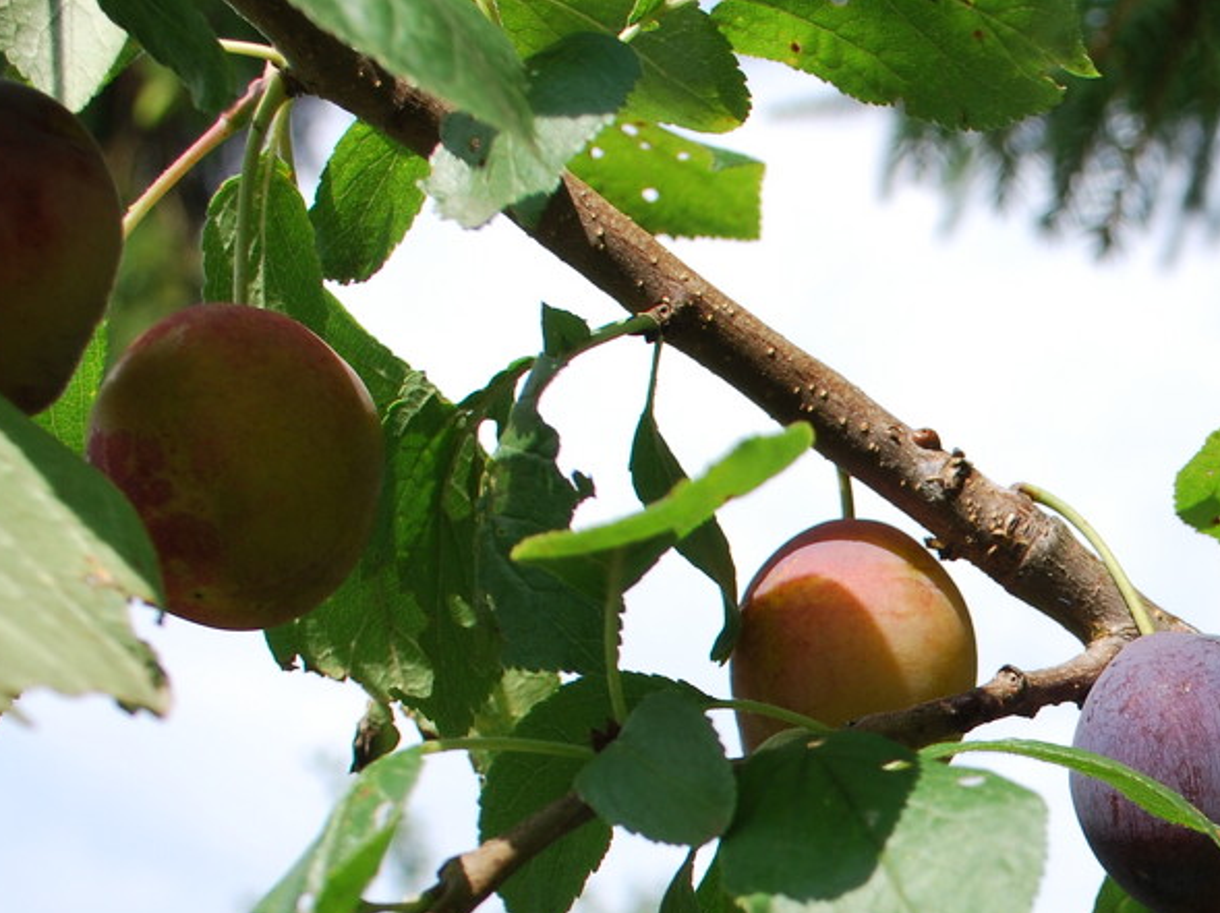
depth from camera for the green and red plum at pixel 241,460
(Unit: cm) Round it. Spell it out.
Answer: thirty-five centimetres
depth of the tree branch at pixel 939,508
(Unit: cm) Round it. Spell it out.
Answer: thirty-eight centimetres
Next, the distance between the green and red plum at pixel 241,460 and the thick brown branch at pixel 713,332. (Unit: cm) Round it. Spell it out.
Answer: six centimetres
I want to know how far the thick brown branch at pixel 713,332 is from the camera. (Unit: cm) Round it. Spell it out.
Answer: thirty-eight centimetres
Let me know whether the point at 593,3 is farther from the camera than 20 centimetres. (Y/N)
Answer: Y
The point at 419,644 — depth in cm? Round it. Spell it out.
Answer: forty centimetres
Q: distance between the tree branch at pixel 939,508 and the point at 48,9 in cm? Round it. Spell it out.
Answer: thirteen centimetres
What distance is the point at 682,61 from the camera at in cm? Round it. Spell it out.
Answer: forty centimetres
